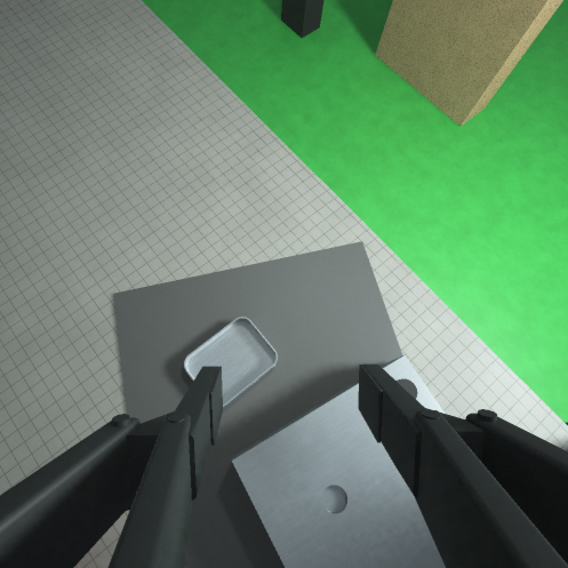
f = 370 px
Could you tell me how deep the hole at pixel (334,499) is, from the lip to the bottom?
~0.7 centimeters.

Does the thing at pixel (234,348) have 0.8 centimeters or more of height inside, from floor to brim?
Yes.

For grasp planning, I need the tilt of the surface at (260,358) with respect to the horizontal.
~0 degrees.

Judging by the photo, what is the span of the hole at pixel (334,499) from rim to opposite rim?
~2.4 centimeters.

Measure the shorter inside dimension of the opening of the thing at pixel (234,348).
~6.8 centimeters.

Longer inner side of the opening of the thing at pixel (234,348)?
~9.1 centimeters.

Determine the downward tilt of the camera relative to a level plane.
~69 degrees.

